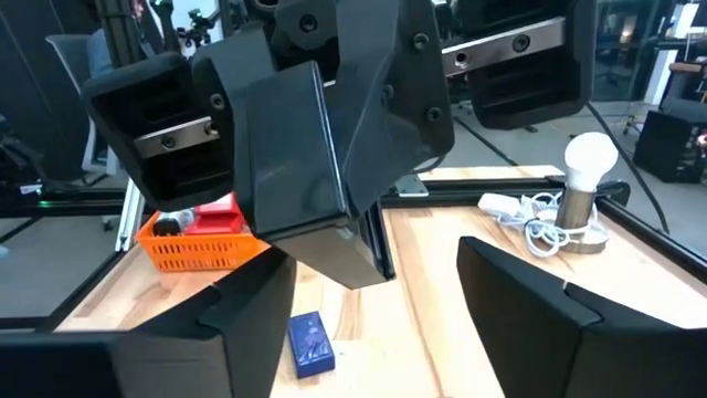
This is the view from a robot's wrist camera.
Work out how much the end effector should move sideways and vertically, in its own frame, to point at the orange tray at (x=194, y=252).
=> 20.8 cm left, 16.5 cm down
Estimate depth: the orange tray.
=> 45.1 cm
